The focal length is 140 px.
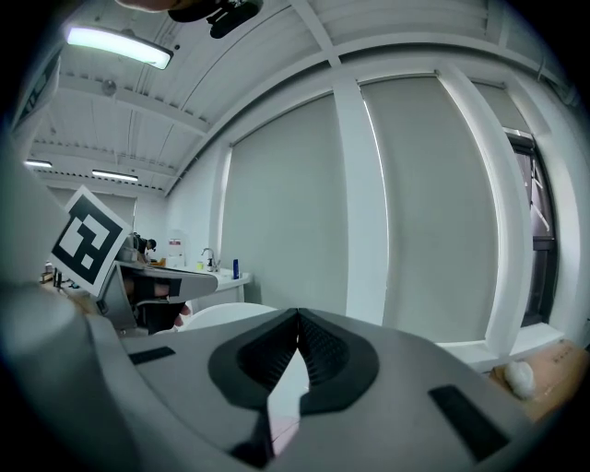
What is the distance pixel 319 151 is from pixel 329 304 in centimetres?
120.0

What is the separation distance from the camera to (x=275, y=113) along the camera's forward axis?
4.265 feet

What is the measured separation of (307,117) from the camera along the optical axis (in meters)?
1.120

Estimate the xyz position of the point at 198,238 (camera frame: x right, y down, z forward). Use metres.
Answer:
(-1.420, -0.038, 1.795)

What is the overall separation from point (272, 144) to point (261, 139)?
26.3 centimetres

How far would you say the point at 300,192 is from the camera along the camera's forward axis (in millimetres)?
1114

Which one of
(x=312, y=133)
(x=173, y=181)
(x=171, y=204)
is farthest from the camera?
(x=171, y=204)

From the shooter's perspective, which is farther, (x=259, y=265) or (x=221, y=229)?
(x=221, y=229)

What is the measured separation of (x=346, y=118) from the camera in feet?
2.578

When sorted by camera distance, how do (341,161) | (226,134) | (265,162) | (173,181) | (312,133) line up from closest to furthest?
1. (341,161)
2. (312,133)
3. (265,162)
4. (226,134)
5. (173,181)

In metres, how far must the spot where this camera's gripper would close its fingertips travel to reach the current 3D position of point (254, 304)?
0.981

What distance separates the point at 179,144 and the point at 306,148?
2682mm

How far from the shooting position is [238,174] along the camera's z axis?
163.1 centimetres

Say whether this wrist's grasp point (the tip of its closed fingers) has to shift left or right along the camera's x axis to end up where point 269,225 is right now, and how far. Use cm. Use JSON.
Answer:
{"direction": "left", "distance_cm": 23.8}

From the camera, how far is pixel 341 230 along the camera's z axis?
919 millimetres

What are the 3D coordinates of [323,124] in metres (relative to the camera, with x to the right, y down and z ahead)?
(0.240, -1.040, 1.029)

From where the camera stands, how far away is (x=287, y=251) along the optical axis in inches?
45.15

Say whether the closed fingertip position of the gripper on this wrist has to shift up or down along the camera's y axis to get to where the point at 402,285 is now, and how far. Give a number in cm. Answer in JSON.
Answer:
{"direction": "down", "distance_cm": 21.2}

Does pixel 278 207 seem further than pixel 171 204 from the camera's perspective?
No

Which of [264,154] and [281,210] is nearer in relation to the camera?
[281,210]

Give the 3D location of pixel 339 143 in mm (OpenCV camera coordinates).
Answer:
(342, -770, 945)

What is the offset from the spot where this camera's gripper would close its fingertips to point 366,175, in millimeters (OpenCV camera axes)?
(413, -431, 609)

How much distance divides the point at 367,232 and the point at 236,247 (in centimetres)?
135.4

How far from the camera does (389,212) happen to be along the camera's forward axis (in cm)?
75.7

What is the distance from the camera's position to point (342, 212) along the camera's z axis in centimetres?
92.2

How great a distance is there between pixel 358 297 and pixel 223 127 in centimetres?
278.4

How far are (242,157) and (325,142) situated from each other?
1171mm
